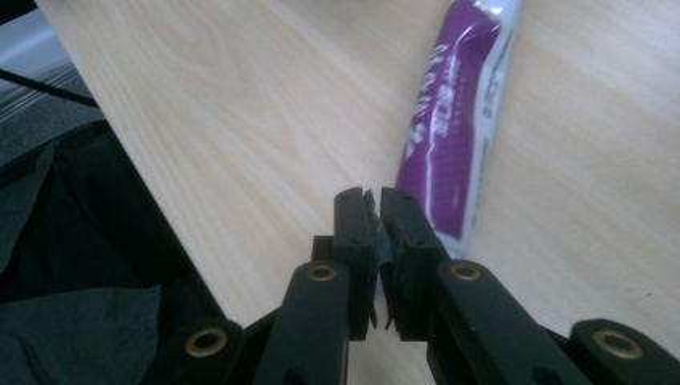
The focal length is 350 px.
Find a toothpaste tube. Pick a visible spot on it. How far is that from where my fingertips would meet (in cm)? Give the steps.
Where the fingertips would meet: pixel (367, 212), depth ≈ 11.2 cm
Toothpaste tube: pixel (459, 98), depth ≈ 14.0 cm
Ahead = object depth − fingertip depth = 14.0 − 11.2 = 2.8 cm
Right of the fingertips ≈ 4.0 cm
Down from the fingertips ≈ -4.4 cm
Total distance = √(ahead² + right² + down²) = √(2.8² + 4.0² + (-4.4)²) = 6.6 cm
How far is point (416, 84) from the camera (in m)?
0.171
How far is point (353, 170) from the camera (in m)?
0.155
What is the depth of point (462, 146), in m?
0.135
